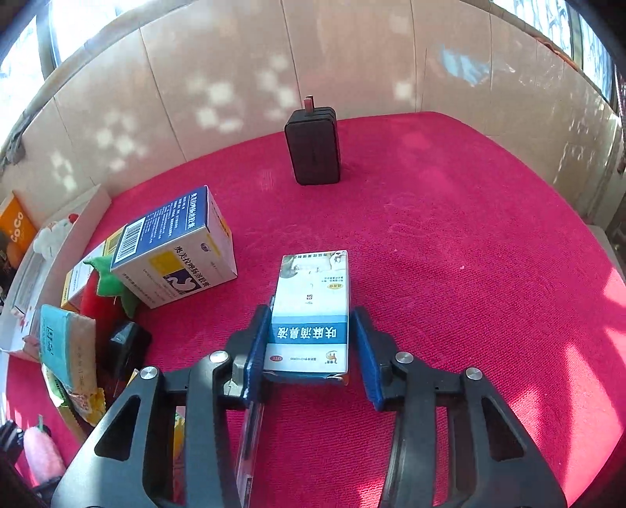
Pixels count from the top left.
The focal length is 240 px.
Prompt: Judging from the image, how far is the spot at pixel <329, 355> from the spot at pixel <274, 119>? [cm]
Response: About 33.7 cm apart.

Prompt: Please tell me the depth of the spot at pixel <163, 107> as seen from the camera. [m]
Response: Maybe 0.256 m.

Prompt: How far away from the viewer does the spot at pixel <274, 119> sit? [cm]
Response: Maybe 31.8 cm.

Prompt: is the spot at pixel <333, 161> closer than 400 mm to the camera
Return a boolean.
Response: true

